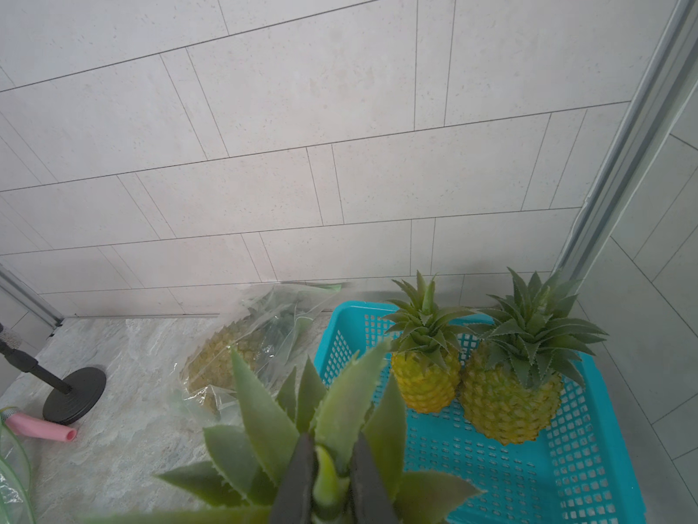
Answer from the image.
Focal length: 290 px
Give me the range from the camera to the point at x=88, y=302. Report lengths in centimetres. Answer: 70.8cm
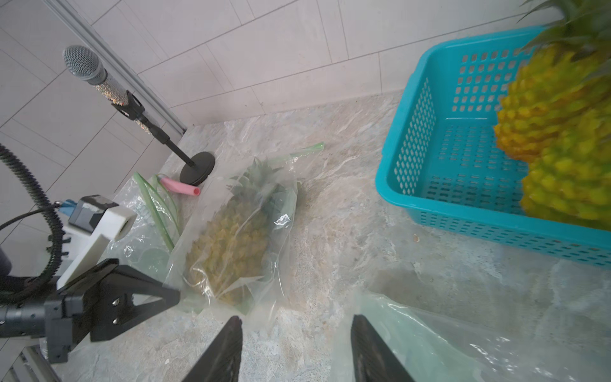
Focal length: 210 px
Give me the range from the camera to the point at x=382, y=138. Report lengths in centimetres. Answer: 41.4cm
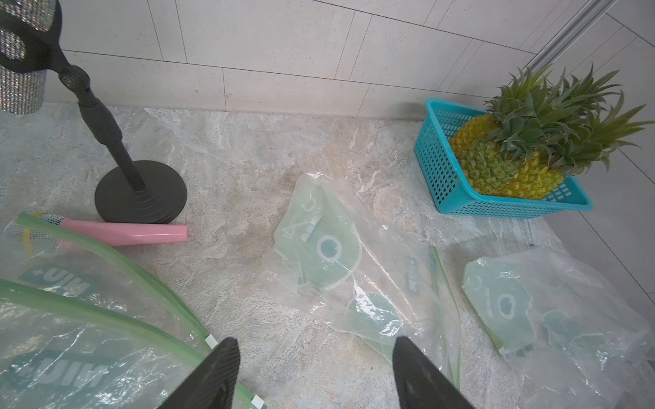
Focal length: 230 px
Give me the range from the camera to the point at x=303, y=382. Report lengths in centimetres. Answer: 28.9cm
